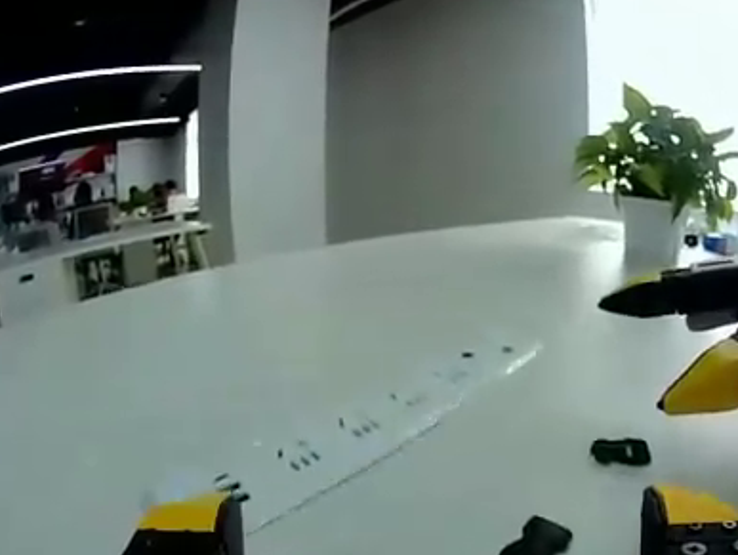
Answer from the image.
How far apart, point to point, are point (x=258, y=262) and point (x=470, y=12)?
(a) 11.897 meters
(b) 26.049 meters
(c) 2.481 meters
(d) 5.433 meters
(c)

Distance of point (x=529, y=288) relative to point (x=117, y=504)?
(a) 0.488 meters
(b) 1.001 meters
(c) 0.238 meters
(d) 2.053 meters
(a)

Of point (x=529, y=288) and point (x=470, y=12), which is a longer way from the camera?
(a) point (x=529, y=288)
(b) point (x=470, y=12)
(b)

